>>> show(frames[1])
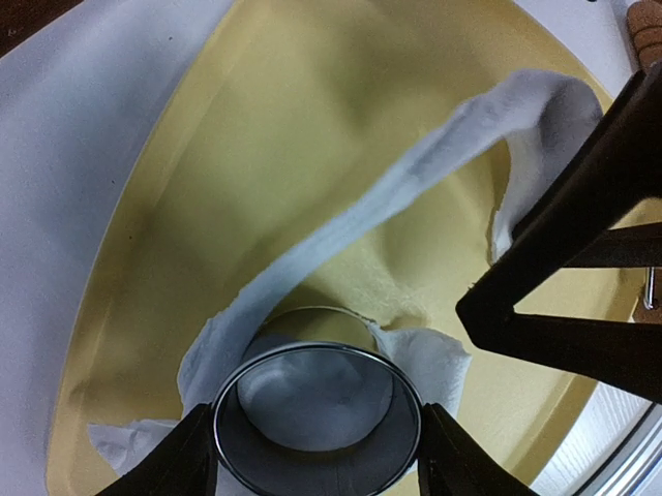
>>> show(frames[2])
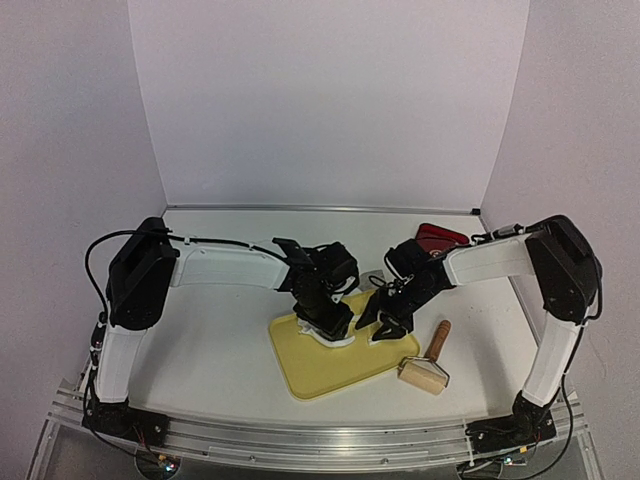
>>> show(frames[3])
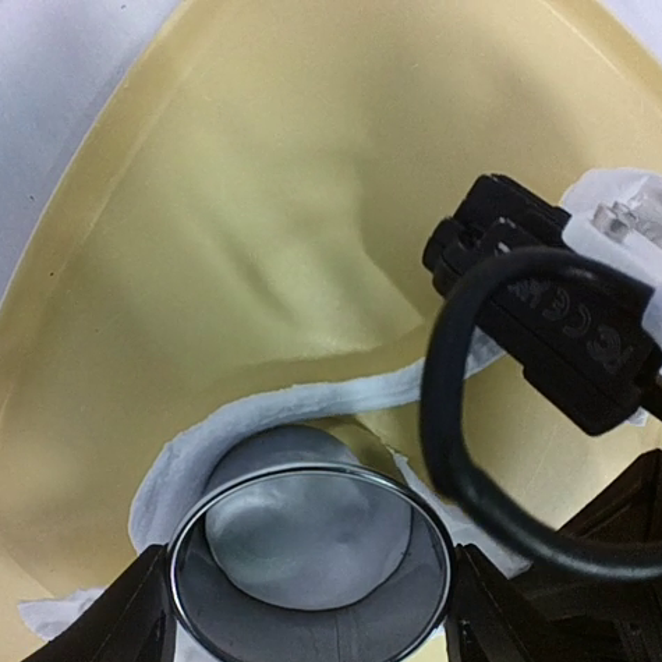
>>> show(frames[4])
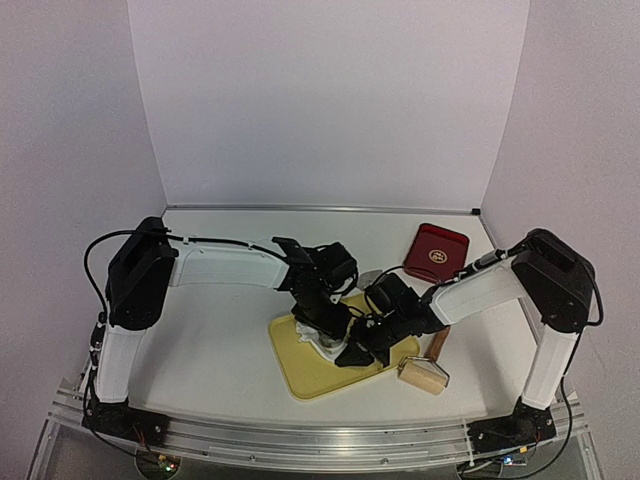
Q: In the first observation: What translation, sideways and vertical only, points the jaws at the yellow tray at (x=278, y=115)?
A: 1.5 centimetres left; 7.7 centimetres up
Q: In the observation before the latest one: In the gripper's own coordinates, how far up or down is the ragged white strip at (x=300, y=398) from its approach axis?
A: 2.1 centimetres up
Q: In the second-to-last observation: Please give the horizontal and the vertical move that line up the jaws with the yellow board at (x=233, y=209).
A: 2.0 centimetres left; 6.5 centimetres up
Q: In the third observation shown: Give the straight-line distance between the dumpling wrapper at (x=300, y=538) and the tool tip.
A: ~1.4 centimetres
